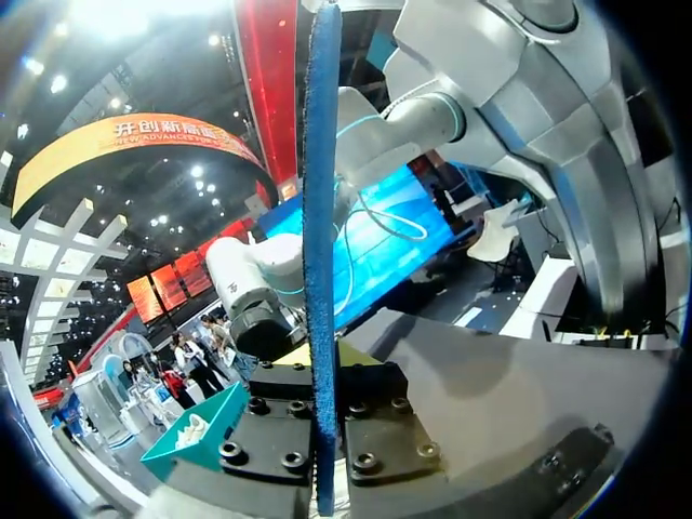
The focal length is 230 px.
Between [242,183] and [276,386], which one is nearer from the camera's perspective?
[276,386]

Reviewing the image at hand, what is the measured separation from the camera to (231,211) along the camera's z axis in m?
6.41

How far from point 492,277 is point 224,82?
17.689 ft

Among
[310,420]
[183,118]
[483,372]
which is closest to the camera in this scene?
[310,420]

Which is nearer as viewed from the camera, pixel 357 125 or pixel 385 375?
pixel 385 375

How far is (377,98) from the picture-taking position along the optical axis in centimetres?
525.4

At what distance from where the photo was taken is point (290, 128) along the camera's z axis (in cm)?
491.0

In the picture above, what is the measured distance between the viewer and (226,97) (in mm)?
3458

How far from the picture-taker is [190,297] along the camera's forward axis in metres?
5.71

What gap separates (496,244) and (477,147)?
1530 millimetres

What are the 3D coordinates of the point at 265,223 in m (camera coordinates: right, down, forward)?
(-0.738, -0.359, 2.232)

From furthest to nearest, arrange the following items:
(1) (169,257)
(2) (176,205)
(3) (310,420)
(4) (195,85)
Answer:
(1) (169,257), (2) (176,205), (4) (195,85), (3) (310,420)

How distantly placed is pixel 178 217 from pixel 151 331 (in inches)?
136.69

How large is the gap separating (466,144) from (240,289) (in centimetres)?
54.0

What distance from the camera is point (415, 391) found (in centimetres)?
36.4

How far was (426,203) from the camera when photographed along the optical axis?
2738 mm

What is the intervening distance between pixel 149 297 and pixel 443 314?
7464 millimetres

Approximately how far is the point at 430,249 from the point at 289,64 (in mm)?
4298

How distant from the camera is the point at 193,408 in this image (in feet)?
1.91

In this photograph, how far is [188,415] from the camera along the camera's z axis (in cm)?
55.5

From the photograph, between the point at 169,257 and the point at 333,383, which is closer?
the point at 333,383

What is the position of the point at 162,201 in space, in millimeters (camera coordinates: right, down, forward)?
(-4324, -1406, 4306)

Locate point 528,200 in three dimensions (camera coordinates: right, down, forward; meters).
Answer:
(1.018, -0.311, 0.882)
